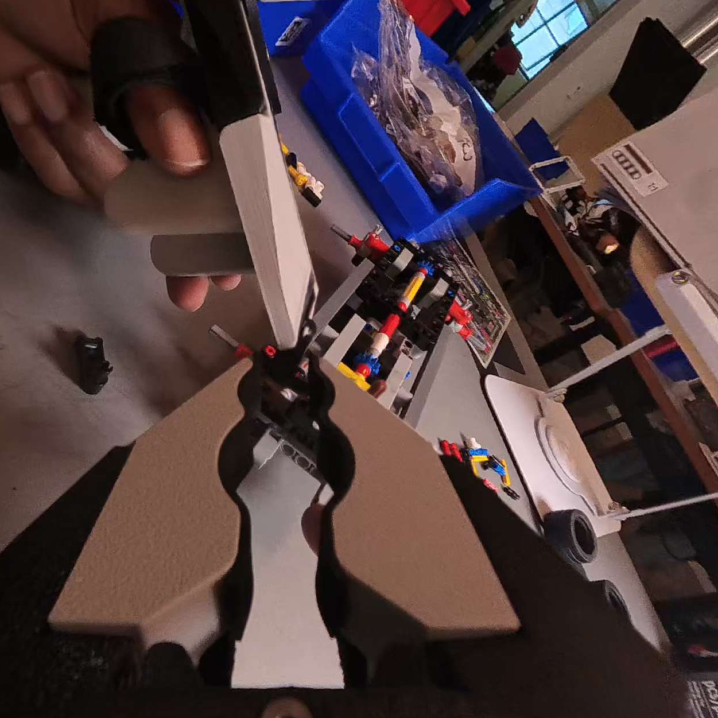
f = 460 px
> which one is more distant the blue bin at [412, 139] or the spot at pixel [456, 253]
spot at pixel [456, 253]
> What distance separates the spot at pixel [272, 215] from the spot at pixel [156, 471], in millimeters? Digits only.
82
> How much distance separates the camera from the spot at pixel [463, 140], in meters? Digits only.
0.550
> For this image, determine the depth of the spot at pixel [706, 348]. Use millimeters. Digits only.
418
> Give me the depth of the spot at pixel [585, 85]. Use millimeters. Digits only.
4956
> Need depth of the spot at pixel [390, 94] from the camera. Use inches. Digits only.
18.1
